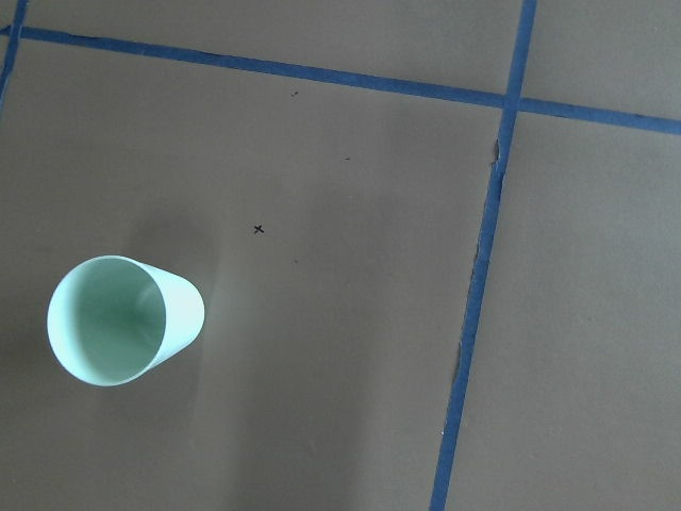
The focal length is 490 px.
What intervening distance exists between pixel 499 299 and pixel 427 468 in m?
0.129

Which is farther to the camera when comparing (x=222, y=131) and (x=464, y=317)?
(x=222, y=131)

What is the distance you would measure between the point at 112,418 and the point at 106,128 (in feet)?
0.734

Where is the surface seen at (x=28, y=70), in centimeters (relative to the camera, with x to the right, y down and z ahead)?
(-25.5, -14.9, 39.8)

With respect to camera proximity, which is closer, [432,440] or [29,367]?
[432,440]

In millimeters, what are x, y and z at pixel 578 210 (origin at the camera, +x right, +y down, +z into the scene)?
(166, -31, 346)

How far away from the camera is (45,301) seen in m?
0.381

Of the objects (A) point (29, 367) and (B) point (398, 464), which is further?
(A) point (29, 367)

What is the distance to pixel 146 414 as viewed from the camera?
1.202ft

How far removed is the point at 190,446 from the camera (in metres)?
0.361

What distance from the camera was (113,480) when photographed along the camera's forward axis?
0.365m

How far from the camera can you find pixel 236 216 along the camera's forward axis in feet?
1.216

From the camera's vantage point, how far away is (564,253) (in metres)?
0.345

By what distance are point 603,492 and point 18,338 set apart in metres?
0.442

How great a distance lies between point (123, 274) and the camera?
12.86 inches

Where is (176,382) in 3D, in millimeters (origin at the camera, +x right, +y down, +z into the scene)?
(-123, 96, 366)

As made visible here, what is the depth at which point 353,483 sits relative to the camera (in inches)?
13.69

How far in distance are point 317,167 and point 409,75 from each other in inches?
3.80

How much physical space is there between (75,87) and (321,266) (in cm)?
24.6

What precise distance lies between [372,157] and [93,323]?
22.5 cm

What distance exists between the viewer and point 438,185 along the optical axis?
14.06 inches
